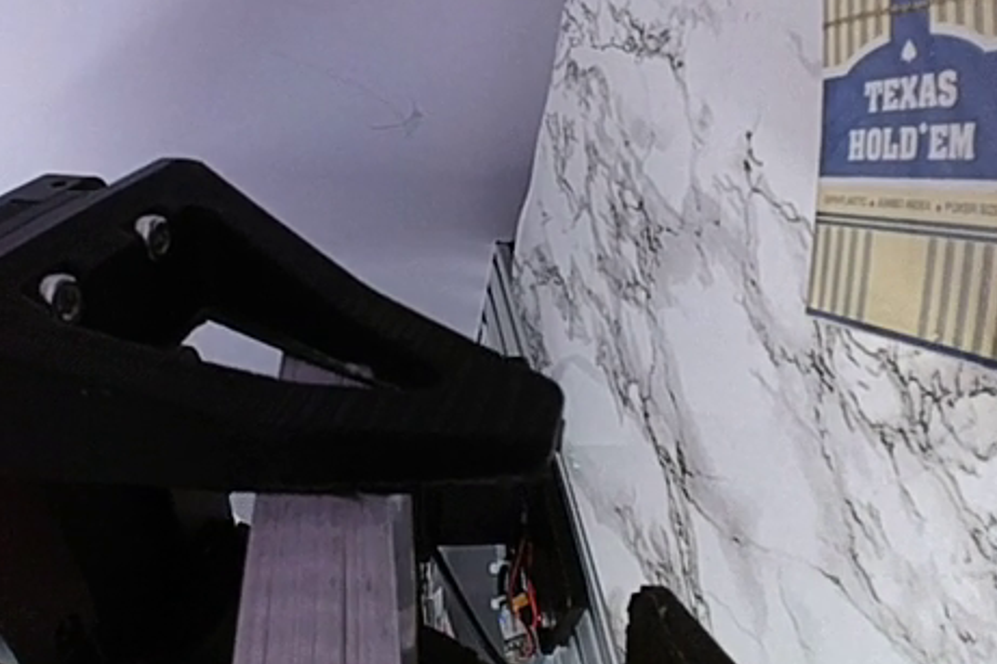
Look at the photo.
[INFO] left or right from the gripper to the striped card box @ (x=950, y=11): Right
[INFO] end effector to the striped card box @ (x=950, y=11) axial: 6.6 centimetres
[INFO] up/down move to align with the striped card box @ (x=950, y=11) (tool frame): Up 7.8 centimetres
